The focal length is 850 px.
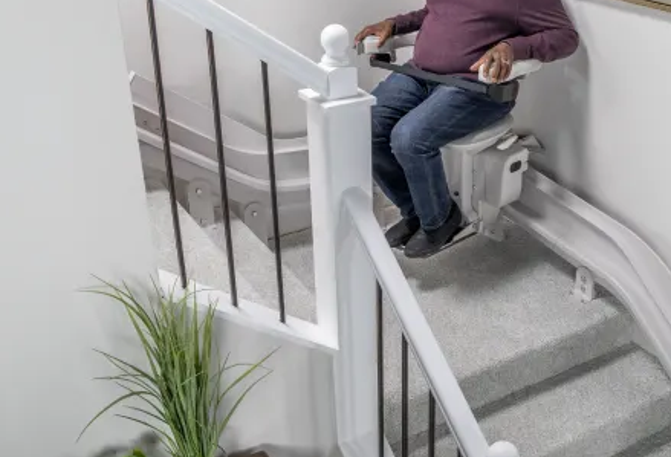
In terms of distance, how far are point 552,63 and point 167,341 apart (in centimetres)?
155

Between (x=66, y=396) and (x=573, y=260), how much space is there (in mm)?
1500

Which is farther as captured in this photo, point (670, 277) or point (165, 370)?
point (670, 277)

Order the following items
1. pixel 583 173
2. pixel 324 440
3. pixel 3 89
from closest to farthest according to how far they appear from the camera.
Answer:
pixel 3 89, pixel 324 440, pixel 583 173

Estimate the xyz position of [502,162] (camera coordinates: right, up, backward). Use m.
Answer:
(0.51, 0.20, -2.53)

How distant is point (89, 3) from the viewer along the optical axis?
1.52m

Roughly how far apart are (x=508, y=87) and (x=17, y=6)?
129 cm

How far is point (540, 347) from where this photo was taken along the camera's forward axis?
2.39m

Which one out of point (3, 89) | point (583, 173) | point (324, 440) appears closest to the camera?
point (3, 89)

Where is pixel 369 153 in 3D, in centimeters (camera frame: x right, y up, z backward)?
(8, 17, -189)

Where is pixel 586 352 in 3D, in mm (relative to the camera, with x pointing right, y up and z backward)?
(752, -371, -2509)

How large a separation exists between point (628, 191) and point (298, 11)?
1.21 metres

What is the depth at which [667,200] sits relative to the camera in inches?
91.3

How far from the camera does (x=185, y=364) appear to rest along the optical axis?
1752 millimetres

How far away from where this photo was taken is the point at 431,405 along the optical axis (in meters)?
1.74

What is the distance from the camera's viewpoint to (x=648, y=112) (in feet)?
7.58

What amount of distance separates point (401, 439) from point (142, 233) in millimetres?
943

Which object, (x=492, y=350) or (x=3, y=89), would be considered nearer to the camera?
(x=3, y=89)

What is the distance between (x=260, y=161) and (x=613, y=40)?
1201 millimetres

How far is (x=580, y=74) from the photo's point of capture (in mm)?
2535

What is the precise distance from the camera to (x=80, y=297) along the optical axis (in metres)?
1.74

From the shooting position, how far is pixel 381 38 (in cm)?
257
